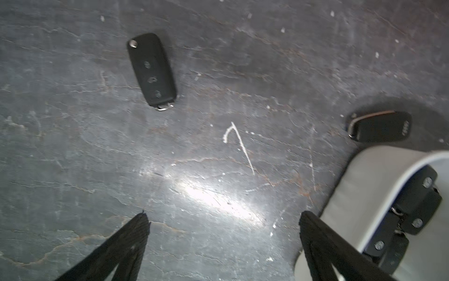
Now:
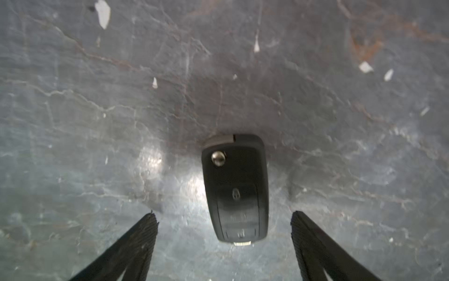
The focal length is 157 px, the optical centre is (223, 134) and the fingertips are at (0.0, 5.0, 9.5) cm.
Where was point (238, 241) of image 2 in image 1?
[159, 103]
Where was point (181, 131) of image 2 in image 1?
[119, 44]
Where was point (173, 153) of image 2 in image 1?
[117, 58]
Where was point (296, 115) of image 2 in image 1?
[179, 27]
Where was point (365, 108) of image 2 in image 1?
[216, 18]
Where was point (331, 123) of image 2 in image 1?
[200, 29]
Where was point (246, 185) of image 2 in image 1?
[153, 60]
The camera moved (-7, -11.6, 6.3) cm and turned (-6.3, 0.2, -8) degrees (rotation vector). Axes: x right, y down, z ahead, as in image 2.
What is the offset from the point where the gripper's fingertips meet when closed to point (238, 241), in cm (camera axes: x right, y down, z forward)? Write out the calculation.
In image 1: (159, 103)
Lens distortion: small
Corrected for the turn = (159, 103) rotated by (6.3, -0.2, 8) degrees = (163, 76)
Shift in y = 76 - 241 = -165 px
Pixels from centre = 76 - 134 = -58 px
Depth = (focal length * move down - pixels from centre * move ahead) / shift = (157 * (-11.6) - (-58) * 6.3) / (-165) = (-1821.2 - (-365.4)) / (-165) = -1455.8 / (-165) = 8.8 cm
Right of the camera: about 0.8 cm
Down from the camera: about 5.7 cm
Offset = (right, down, depth) - fingertips = (0.8, 5.7, 8.8) - (0.0, 5.0, 9.5) = (0.8, 0.7, -0.7) cm
If I closed now, would that point be between the fingertips? yes
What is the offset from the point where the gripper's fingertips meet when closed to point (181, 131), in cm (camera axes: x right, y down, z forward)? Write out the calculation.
In image 1: (119, 44)
Lens distortion: small, but non-square pixels can throw off triangulation
Estimated depth: about 8.8 cm
Right of the camera = (x - centre x) * depth / focal length = (181 - 223) * 8.8 / 157 = -2.4 cm
Down from the camera = (y - centre y) * depth / focal length = (131 - 134) * 8.8 / 157 = -0.2 cm
Offset = (right, down, depth) - fingertips = (-2.4, -0.2, 8.8) - (0.0, 5.0, 9.5) = (-2.4, -5.2, -0.7) cm
If I closed now, would that point be between the fingertips? no
